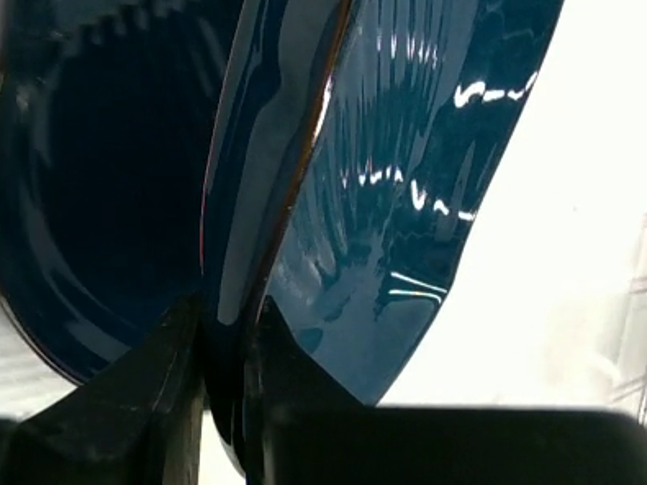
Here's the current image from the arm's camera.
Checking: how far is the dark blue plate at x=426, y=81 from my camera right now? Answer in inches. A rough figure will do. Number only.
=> 8
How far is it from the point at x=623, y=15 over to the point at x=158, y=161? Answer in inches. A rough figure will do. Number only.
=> 16
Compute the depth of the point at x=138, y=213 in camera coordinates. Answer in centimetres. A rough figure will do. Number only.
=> 20
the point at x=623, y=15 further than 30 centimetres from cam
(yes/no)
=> yes
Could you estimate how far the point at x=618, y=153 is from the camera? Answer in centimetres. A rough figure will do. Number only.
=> 52
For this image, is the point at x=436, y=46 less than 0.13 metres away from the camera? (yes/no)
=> no
